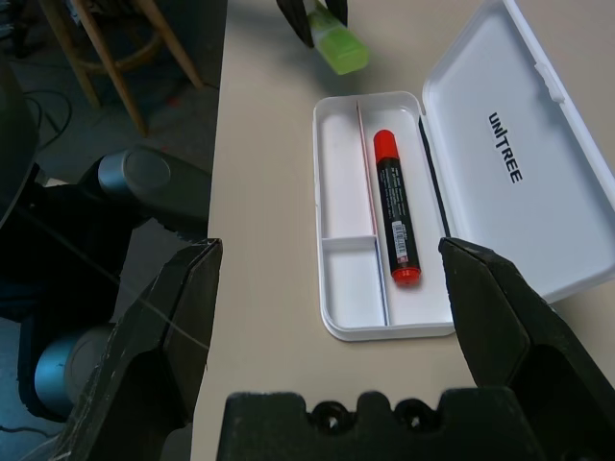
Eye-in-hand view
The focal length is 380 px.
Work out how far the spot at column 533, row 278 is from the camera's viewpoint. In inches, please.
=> 7.4 in
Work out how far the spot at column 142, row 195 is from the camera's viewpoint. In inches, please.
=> 18.1 in
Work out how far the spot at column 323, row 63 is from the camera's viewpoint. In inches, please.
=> 13.9 in
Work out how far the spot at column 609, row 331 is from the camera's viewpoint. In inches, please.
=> 8.4 in
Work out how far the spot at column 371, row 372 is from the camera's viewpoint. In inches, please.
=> 8.5 in
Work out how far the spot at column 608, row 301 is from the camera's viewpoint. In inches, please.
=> 8.7 in
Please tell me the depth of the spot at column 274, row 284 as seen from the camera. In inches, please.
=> 9.8 in
